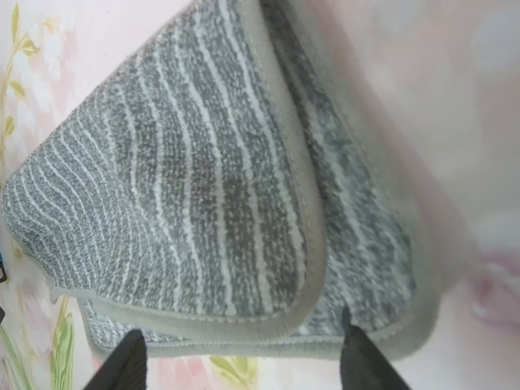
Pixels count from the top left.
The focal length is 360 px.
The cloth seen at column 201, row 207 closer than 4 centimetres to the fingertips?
no

